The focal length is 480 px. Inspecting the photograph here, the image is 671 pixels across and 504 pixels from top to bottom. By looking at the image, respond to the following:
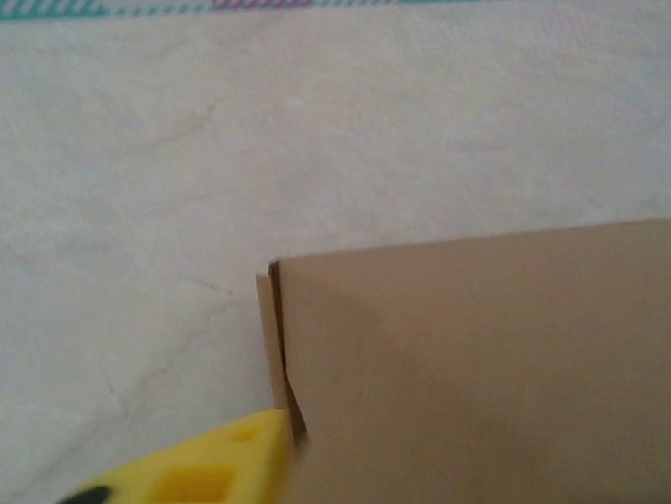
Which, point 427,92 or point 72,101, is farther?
point 427,92

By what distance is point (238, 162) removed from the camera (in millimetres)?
283

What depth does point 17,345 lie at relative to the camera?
7.97 inches

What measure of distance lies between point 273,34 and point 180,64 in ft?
0.26

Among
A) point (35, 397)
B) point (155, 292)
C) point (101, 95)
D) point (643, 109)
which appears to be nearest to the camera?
point (35, 397)

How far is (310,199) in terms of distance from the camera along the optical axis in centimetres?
27.2

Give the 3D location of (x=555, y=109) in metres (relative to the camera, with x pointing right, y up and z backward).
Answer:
(0.162, 0.105, -0.353)

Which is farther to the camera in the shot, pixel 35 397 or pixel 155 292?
pixel 155 292

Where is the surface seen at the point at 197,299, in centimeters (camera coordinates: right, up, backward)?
(-6.6, -2.3, -22.6)

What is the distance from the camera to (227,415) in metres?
0.20

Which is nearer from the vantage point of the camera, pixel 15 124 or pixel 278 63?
pixel 15 124

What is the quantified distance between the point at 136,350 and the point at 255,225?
0.289ft

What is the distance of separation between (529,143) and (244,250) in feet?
0.69

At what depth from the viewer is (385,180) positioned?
11.36 inches

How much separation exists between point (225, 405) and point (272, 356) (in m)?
0.03

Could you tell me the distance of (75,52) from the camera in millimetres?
328

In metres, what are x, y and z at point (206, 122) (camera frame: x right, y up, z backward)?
(-0.082, 0.082, -0.301)

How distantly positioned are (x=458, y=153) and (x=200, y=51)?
199 mm

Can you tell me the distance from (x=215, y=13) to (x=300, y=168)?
0.18 metres

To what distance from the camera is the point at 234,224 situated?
255 millimetres

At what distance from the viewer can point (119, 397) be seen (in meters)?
0.20

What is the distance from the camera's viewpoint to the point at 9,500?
169 millimetres

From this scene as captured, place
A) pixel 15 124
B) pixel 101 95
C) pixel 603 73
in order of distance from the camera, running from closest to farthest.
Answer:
pixel 15 124 → pixel 101 95 → pixel 603 73
